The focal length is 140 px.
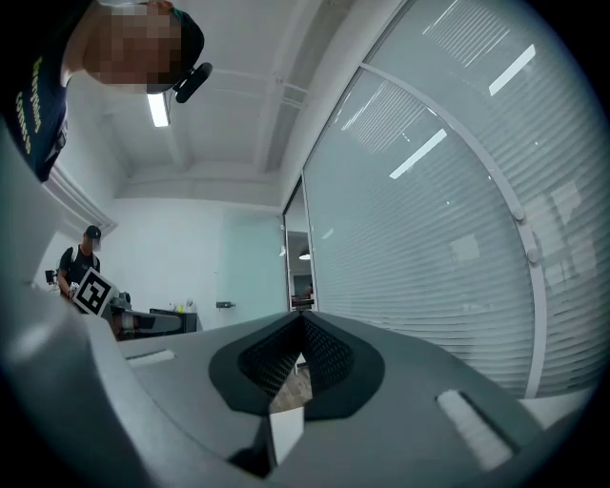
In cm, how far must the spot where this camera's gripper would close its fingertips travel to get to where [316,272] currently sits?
100.5

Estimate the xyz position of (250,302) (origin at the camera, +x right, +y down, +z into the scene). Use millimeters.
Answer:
(-686, 788, 1683)

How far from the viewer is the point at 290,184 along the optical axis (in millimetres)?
1869

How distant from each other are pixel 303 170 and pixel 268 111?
3.731 feet

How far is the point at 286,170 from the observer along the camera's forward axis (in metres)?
2.173

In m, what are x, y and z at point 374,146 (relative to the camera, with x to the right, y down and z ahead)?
(0.344, -0.465, 0.595)

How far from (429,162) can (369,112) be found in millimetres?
501

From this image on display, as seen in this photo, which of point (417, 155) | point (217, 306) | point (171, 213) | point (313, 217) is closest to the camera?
point (417, 155)

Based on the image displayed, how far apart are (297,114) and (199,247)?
2.428 m

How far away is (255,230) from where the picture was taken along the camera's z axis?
2052 mm

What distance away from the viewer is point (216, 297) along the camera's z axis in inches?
61.36

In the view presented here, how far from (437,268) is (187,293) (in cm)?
223.7

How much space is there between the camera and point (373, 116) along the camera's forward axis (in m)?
0.577

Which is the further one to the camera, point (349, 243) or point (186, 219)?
point (186, 219)

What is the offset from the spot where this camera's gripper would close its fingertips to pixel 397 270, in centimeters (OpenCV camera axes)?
(35.9, 5.9, 37.4)

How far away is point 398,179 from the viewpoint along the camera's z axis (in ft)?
1.589

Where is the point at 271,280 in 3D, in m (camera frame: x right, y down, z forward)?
(-0.448, 0.544, 1.884)

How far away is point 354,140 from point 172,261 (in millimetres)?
2334

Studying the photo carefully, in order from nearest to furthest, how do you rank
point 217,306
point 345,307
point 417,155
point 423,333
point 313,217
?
point 423,333, point 417,155, point 345,307, point 313,217, point 217,306

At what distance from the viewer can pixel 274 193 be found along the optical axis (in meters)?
2.546

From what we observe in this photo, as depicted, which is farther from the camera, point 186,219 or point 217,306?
point 186,219

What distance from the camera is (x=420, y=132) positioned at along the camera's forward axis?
0.368 meters

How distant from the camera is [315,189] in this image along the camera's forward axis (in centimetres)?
119.4

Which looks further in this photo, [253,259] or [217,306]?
[253,259]

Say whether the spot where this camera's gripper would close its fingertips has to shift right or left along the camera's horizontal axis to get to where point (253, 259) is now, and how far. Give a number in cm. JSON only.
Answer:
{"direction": "left", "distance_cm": 69.0}

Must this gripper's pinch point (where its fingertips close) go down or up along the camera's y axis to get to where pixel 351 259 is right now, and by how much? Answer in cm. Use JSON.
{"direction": "down", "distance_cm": 4.9}

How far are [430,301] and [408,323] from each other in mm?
119
